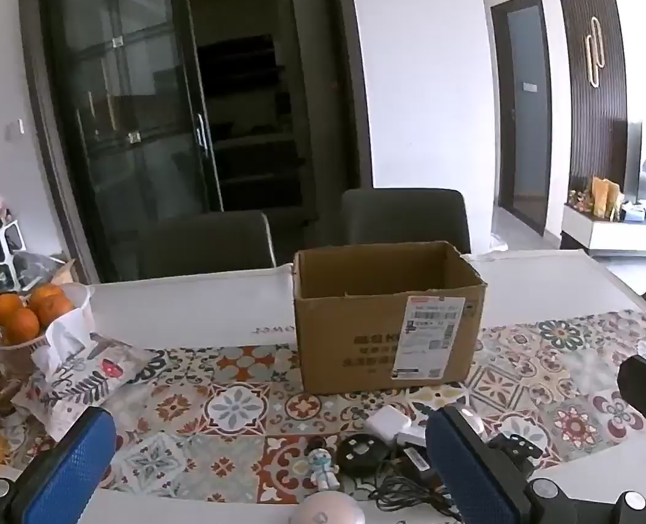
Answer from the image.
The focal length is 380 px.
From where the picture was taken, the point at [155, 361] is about 57 cm away.
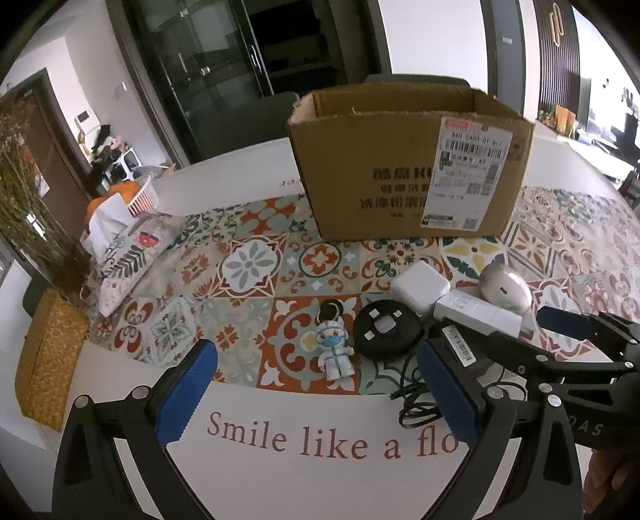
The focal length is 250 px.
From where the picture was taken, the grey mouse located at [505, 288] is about 18 cm away.
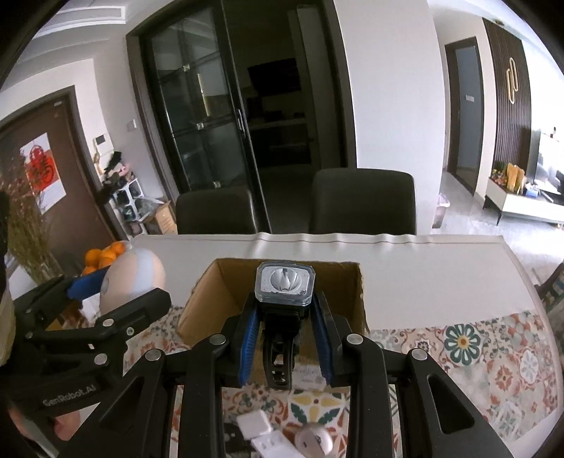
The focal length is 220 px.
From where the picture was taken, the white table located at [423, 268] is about 44 cm away.
